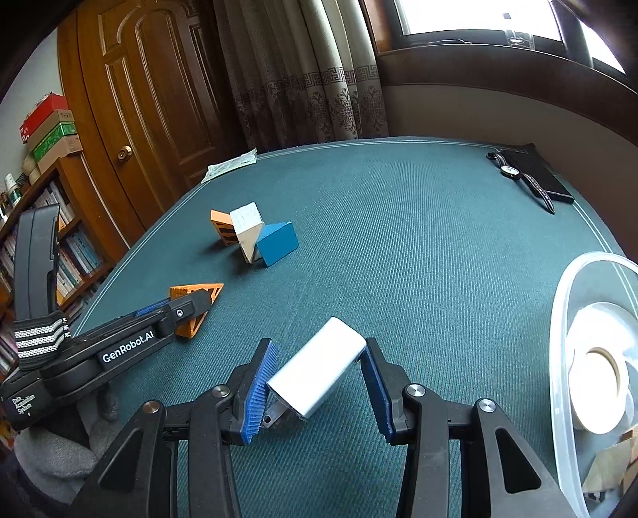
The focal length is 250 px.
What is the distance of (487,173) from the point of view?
274mm

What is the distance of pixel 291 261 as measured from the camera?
0.226 meters

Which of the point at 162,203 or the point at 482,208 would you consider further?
the point at 162,203

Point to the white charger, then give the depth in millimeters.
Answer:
[317,373], 93 millimeters

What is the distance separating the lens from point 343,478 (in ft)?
0.317

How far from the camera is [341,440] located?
113 mm

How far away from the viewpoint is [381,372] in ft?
0.275

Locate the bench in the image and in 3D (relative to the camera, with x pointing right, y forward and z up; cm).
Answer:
(399, 239), at (7.2, 21.4, 3.7)

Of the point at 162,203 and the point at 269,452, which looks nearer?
the point at 269,452

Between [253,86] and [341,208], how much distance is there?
80.5 centimetres

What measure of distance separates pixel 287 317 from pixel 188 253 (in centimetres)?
19.8

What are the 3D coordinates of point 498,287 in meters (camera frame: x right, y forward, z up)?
(0.136, 0.152, -0.005)

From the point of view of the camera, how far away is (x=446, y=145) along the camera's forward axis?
36.7 centimetres

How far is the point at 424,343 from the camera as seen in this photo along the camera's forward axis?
14.1cm

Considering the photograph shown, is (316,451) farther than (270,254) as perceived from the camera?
No

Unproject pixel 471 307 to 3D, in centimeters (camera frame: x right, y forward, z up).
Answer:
(10.6, 14.8, -1.9)

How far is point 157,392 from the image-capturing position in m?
0.154

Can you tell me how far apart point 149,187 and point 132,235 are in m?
0.252

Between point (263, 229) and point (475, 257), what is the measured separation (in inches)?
7.45
